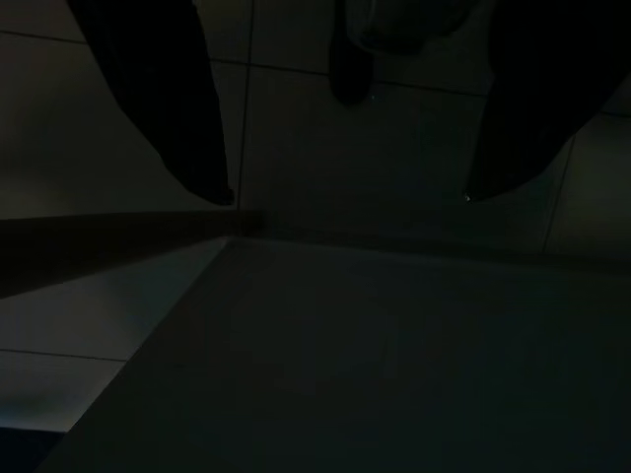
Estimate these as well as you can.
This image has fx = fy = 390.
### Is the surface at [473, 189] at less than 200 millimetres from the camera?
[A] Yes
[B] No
[A] Yes

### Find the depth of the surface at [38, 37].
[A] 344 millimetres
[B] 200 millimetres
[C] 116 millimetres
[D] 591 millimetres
[D] 591 millimetres

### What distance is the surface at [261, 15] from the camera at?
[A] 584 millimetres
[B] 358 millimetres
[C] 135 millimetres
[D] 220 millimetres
[A] 584 millimetres

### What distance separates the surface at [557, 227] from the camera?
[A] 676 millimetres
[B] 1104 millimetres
[A] 676 millimetres

